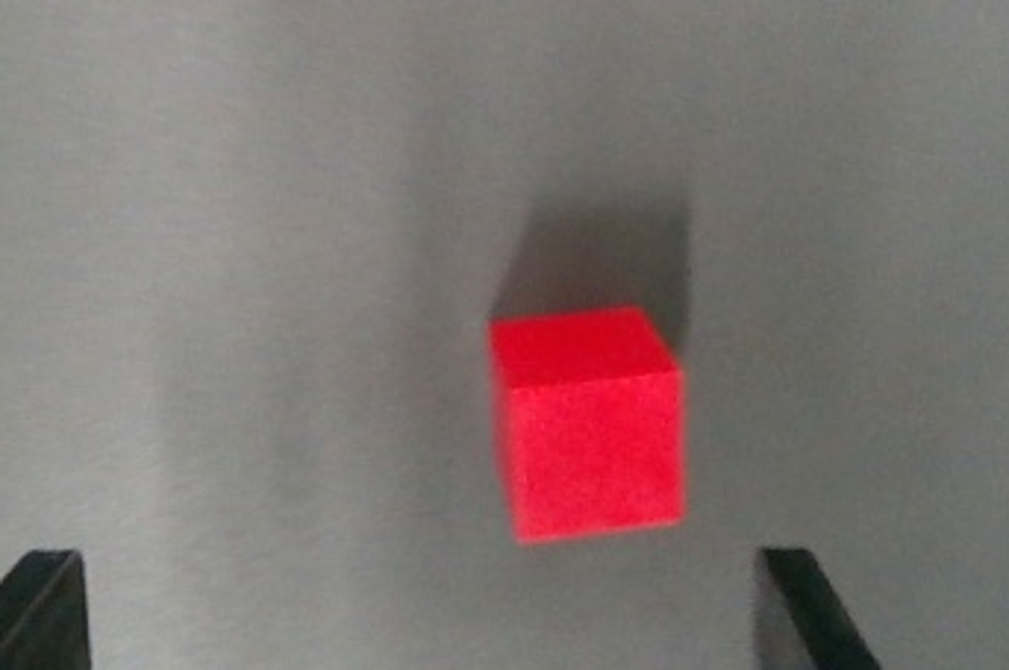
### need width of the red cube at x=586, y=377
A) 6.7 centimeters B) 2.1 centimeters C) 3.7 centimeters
C

